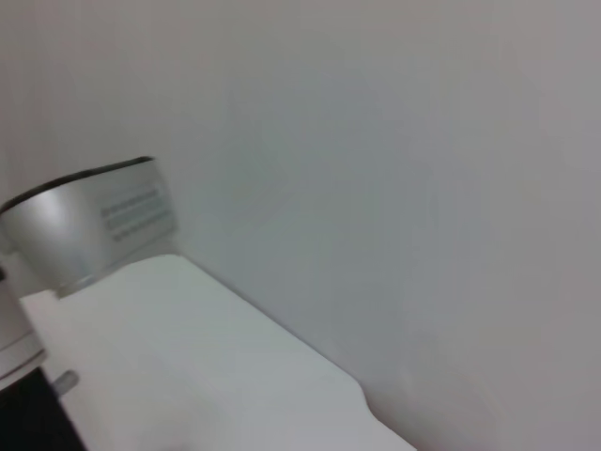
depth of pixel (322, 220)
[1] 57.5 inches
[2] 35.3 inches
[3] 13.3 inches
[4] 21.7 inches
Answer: 4
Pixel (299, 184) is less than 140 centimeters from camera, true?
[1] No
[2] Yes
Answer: 2
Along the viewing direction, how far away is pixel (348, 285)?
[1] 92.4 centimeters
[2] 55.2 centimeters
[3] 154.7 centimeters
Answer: 2
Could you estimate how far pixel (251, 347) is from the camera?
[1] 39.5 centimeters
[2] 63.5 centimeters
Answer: 2
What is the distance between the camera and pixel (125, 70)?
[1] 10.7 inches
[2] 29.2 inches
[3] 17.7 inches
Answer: 2
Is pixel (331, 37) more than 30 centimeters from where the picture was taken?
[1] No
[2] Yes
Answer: 2
